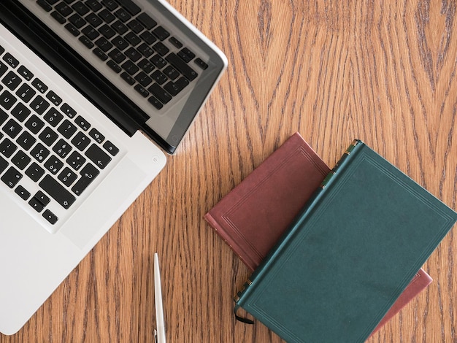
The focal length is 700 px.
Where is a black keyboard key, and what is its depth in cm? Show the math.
Location: (57, 192)
Edges: (42, 179), (71, 204)
Size in pixels = sqrt((71 - 42)^2 + (204 - 179)^2) = 38 px
Real size ≈ 4.1 cm
Distance = focal length * real size / size in pixels = 700 * 4.1 / 38 = 75.5 cm
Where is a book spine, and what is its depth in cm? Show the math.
Location: (293, 227)
Edges: (233, 310), (358, 139)
Size in pixels = sqrt((358 - 233)^2 + (310 - 139)^2) = 212 px
Real size ≈ 22.1 cm
Distance = focal length * real size / size in pixels = 700 * 22.1 / 212 = 73.0 cm
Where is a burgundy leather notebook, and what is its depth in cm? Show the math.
Location: (279, 207)
Edges: (237, 185), (423, 288)
Size in pixels = sqrt((423 - 237)^2 + (288 - 185)^2) = 213 px
Real size ≈ 23.1 cm
Distance = focal length * real size / size in pixels = 700 * 23.1 / 213 = 75.9 cm
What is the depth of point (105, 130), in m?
0.759
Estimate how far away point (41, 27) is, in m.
0.752
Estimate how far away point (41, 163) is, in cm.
74.3
